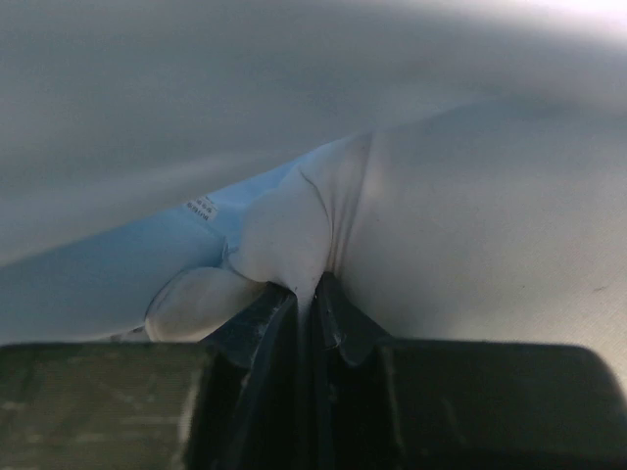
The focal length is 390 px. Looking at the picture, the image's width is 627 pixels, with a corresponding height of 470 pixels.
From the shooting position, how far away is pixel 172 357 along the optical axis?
0.109 feet

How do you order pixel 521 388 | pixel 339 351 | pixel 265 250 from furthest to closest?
pixel 265 250
pixel 339 351
pixel 521 388

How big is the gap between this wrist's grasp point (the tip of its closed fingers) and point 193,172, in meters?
0.063

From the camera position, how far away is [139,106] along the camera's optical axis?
160mm

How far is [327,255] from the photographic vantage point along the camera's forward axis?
12.9 centimetres

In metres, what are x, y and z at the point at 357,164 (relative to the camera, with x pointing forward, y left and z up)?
(0.137, -0.016, 0.024)

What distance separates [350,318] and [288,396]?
24 millimetres

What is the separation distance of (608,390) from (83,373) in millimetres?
45

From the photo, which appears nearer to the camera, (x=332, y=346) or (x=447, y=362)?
(x=447, y=362)

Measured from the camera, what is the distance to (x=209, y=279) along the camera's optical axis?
13.1 centimetres

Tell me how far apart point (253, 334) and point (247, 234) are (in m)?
0.048

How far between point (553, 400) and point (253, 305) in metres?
0.082

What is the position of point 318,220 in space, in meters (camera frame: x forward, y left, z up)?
(0.128, -0.003, 0.004)

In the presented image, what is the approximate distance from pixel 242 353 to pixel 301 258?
0.051 m

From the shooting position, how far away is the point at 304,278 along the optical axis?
0.118m

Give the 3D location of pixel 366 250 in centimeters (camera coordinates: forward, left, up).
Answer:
(13.0, -1.9, -0.6)

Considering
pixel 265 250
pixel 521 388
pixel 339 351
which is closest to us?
pixel 521 388

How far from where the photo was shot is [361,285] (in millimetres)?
129

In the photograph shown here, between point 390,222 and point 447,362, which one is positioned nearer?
point 447,362

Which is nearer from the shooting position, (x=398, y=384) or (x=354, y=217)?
(x=398, y=384)

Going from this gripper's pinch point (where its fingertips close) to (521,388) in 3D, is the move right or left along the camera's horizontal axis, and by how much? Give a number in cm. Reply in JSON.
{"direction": "right", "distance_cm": 2.0}

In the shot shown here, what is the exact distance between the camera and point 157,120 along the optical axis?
16.0 cm

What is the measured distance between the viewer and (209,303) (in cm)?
12.8

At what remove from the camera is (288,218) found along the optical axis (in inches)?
4.92

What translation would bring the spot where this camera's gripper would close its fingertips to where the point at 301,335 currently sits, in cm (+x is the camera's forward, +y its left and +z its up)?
(-4.3, 0.0, -1.0)
